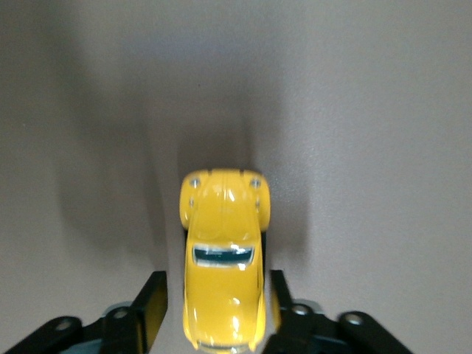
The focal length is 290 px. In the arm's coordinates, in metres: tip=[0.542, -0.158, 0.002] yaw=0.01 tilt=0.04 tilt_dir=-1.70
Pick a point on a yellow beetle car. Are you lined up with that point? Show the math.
Yellow beetle car: at (225, 203)
Going straight down, the gripper lands at: (218, 282)
Error right in the image ≈ 0.006 m
Error up in the image ≈ 0.053 m
Image right, in the arm's axes = (cos(yaw), sin(yaw)) = (cos(0.01), sin(0.01)) = (1.000, 0.010)
Image up, in the arm's axes = (-sin(yaw), cos(yaw)) = (-0.010, 1.000)
Move = error right · image right + error up · image up = 0.006 · (1.000, 0.010) + 0.053 · (-0.010, 1.000) = (0.005, 0.053) m
Goal = tip + move = (0.542, -0.158) + (0.005, 0.053) = (0.547, -0.105) m
Distance to move = √(0.005² + 0.053²) = 0.053 m
Lined up (within 0.02 m)? 0.053 ≥ 0.02, so no
